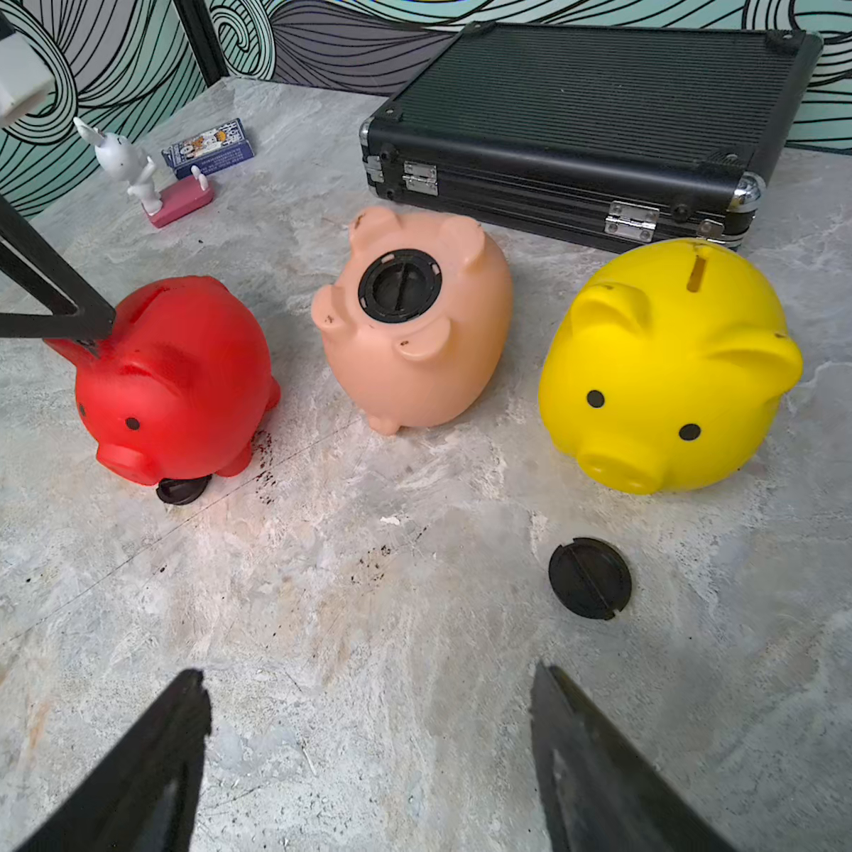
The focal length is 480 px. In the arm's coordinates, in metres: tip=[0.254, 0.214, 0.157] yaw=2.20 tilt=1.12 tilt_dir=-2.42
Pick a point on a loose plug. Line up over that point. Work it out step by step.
Loose plug: at (588, 576)
Going straight down, the gripper lands at: (417, 758)
Offset right in the picture ≈ 0.092 m
Offset up in the picture ≈ 0.072 m
Picture right, in the arm's axes = (cos(yaw), sin(yaw)) = (cos(2.20), sin(2.20)) = (-0.589, 0.808)
Picture up, in the arm's axes = (-sin(yaw), cos(yaw)) = (-0.808, -0.589)
Move = offset right × picture right + offset up × picture up = 0.092 × (-0.589, 0.808) + 0.072 × (-0.808, -0.589) = (-0.112, 0.032) m
Target = tip + move = (0.254, 0.214) + (-0.112, 0.032) = (0.142, 0.246) m
Distance to move = √((-0.112)² + 0.032²) = 0.116 m
Already lined up (within 0.02 m)? 0.116 ≥ 0.02, so no
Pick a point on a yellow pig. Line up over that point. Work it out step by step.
Yellow pig: at (666, 370)
Going straight down, the gripper lands at: (417, 758)
Offset right in the picture ≈ 0.115 m
Offset up in the picture ≈ 0.117 m
Picture right, in the arm's axes = (cos(yaw), sin(yaw)) = (cos(2.20), sin(2.20)) = (-0.589, 0.808)
Picture up, in the arm's axes = (-sin(yaw), cos(yaw)) = (-0.808, -0.589)
Move = offset right × picture right + offset up × picture up = 0.115 × (-0.589, 0.808) + 0.117 × (-0.808, -0.589) = (-0.162, 0.024) m
Target = tip + move = (0.254, 0.214) + (-0.162, 0.024) = (0.092, 0.238) m
Distance to move = √((-0.162)² + 0.024²) = 0.164 m
Already lined up (within 0.02 m)? 0.164 ≥ 0.02, so no
